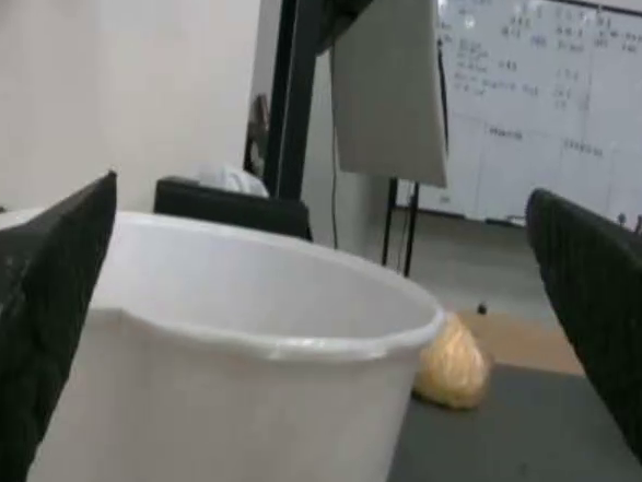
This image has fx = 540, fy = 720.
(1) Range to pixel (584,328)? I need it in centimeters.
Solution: around 11.1 cm
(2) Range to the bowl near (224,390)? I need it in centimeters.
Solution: around 17.9 cm
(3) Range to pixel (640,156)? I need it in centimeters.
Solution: around 306.9 cm
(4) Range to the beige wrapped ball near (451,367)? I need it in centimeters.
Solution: around 45.2 cm
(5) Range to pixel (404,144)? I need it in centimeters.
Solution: around 193.0 cm
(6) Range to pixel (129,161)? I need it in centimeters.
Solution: around 78.1 cm
